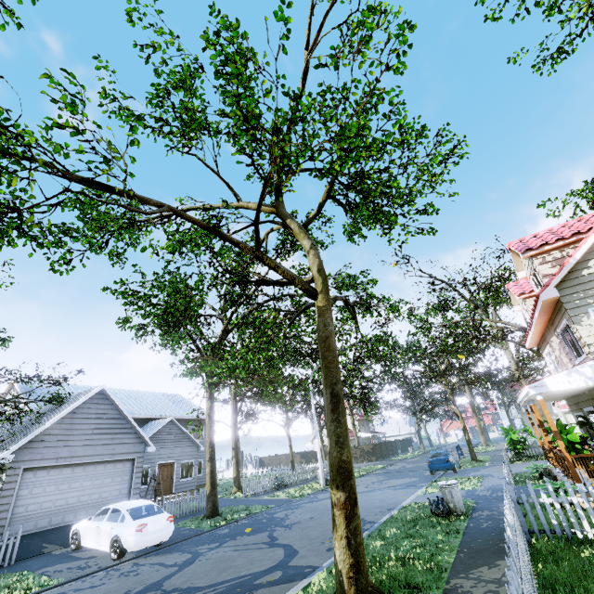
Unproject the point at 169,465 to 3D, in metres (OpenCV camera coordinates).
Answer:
(-9.97, 13.16, 23.20)

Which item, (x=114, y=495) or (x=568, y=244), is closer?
(x=568, y=244)

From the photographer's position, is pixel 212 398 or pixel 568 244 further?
pixel 212 398

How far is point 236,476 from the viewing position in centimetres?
2211

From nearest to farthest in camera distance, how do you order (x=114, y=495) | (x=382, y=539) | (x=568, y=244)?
(x=382, y=539) < (x=568, y=244) < (x=114, y=495)

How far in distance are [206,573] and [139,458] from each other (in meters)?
11.2

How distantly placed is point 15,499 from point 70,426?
310 centimetres

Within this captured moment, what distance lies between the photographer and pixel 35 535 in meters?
12.0

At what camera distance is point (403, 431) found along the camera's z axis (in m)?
64.2

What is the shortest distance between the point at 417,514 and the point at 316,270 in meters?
9.76

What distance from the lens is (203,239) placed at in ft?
30.5

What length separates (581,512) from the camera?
6.56 meters

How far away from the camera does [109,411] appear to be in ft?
53.4

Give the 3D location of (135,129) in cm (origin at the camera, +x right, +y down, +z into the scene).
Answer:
(-251, -261, 462)

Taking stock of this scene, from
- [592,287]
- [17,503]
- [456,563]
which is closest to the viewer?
[456,563]

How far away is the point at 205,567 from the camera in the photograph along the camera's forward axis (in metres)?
8.16

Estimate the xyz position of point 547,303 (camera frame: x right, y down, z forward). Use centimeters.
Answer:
(913, 25, 1084)

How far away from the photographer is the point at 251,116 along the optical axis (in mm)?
5691

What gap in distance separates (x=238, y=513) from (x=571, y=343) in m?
16.4

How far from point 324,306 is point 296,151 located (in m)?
3.69

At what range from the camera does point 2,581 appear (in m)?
8.40

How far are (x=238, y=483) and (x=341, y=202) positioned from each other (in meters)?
21.5
